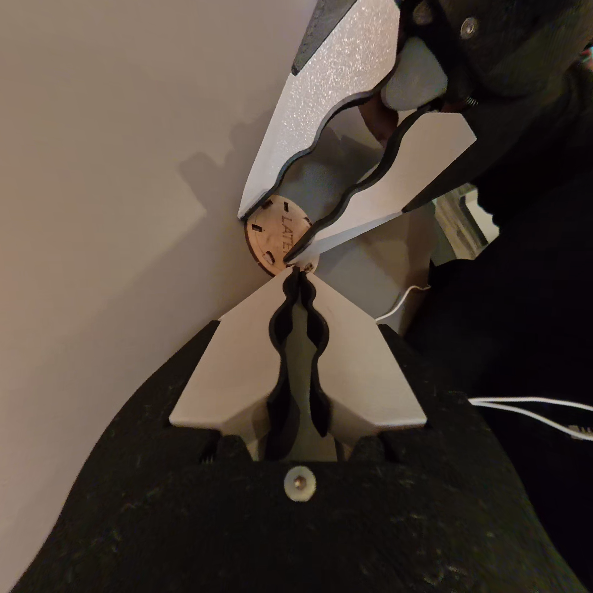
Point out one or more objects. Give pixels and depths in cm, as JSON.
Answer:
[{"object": "grey worktop", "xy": [87, 152], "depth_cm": 10.7}, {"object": "round wooden disc", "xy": [272, 237], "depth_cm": 15.3}]

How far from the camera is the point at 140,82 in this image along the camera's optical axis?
12.7 centimetres

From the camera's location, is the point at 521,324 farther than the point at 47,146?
Yes

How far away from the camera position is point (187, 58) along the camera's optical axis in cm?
14.6

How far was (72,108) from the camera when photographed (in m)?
0.107

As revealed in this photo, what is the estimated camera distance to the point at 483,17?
0.095 m

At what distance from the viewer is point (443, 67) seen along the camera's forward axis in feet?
0.377

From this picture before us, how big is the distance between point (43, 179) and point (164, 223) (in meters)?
0.039

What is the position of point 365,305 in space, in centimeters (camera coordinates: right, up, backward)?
(5.2, -0.7, -20.0)

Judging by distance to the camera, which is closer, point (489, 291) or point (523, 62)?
point (523, 62)

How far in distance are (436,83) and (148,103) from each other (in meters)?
0.131

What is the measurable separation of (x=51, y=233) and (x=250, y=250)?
77 mm

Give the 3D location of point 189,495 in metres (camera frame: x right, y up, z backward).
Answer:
(-0.019, -0.036, -0.049)

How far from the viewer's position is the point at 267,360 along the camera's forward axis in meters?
0.081

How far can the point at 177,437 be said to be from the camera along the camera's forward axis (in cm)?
6.2

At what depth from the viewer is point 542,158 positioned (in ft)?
0.773

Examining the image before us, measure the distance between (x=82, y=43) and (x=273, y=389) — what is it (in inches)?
6.18

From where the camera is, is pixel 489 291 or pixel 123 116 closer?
pixel 123 116
